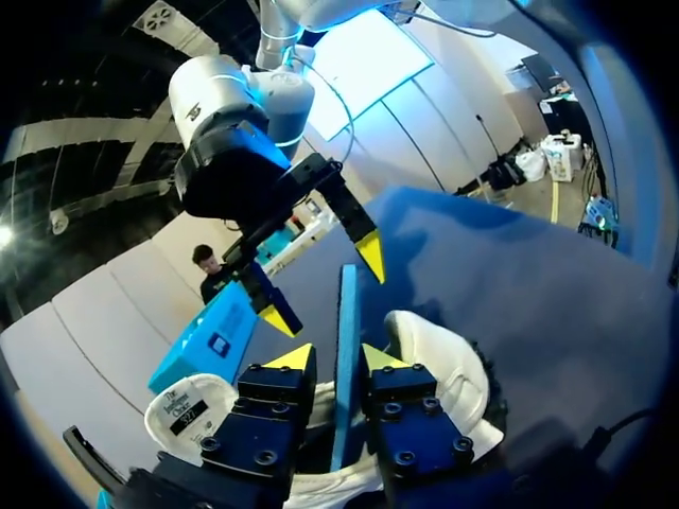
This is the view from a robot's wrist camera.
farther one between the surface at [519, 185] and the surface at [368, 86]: surface at [519, 185]
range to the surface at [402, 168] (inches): 76.5
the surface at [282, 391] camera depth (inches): 2.9
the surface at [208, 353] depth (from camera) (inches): 16.6
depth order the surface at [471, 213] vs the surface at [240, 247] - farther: surface at [471, 213]
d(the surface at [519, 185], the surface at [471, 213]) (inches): 74.9
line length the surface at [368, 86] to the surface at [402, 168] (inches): 35.5
